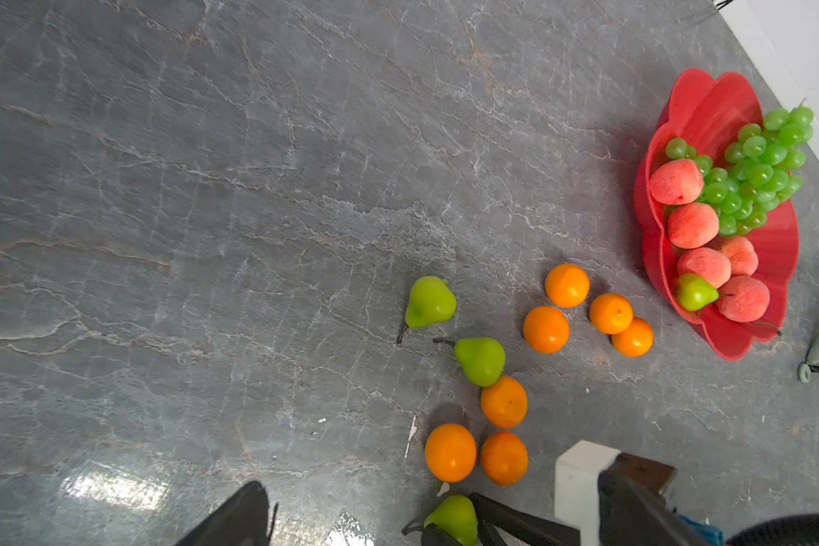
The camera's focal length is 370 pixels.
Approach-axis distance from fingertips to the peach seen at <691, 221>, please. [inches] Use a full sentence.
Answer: The fingertips would draw level with the peach seen at <691, 221> after a forward move of 10.7 inches.
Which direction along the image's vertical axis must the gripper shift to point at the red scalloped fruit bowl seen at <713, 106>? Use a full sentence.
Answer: To aim directly at the red scalloped fruit bowl, the end effector must shift, in its own camera frame, up.
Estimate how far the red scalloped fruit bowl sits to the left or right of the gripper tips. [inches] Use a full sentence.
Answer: Lining my fingers up with the red scalloped fruit bowl takes a sideways move of 10.8 inches to the right.
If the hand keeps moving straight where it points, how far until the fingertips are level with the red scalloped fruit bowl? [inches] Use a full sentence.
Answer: Looking down the gripper's axis, the fingertips are behind the red scalloped fruit bowl by 13.7 inches.
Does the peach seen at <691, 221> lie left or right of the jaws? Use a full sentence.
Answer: To center on the peach seen at <691, 221>, the arm must translate right.
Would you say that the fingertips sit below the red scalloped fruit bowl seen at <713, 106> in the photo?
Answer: Yes.
